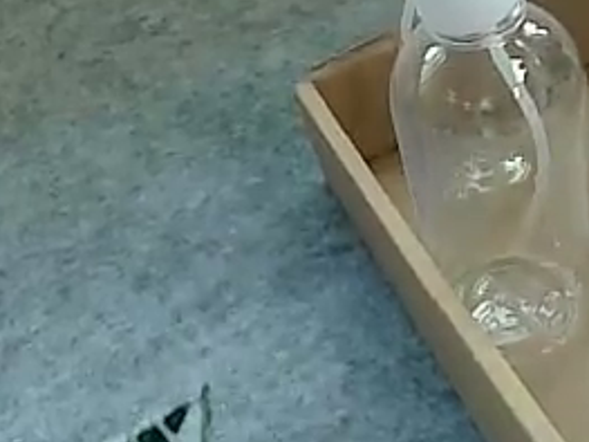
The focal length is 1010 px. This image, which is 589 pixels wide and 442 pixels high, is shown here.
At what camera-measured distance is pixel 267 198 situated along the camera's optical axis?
329 mm

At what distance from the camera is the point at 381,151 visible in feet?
1.060

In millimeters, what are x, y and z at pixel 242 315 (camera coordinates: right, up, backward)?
(-15, -28, -297)

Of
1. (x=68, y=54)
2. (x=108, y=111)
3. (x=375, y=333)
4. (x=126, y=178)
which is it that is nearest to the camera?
(x=375, y=333)

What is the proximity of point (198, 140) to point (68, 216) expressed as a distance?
53 mm

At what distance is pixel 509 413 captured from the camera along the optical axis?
8.34 inches

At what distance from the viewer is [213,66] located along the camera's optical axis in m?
0.386

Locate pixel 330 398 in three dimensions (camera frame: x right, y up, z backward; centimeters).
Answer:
(1.0, -4.8, -27.0)

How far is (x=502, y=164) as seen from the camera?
226 mm

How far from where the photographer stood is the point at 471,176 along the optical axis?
230 mm

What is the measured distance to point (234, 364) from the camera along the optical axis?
285mm

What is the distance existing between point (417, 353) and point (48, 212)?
14.5 centimetres

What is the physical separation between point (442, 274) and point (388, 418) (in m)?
0.047

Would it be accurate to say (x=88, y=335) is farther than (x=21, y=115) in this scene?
No

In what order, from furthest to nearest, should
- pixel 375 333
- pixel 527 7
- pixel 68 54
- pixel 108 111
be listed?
pixel 68 54 > pixel 108 111 > pixel 375 333 > pixel 527 7

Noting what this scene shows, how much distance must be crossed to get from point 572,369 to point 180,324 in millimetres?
112

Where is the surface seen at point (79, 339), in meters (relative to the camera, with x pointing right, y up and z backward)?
(-0.065, -0.036, -0.303)

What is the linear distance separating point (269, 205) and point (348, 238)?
0.032 meters

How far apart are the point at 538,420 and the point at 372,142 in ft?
0.436

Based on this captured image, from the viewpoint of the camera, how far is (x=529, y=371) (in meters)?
0.263

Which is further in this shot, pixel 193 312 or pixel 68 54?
pixel 68 54

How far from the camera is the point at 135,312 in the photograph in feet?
1.003

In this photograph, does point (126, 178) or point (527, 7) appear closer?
point (527, 7)
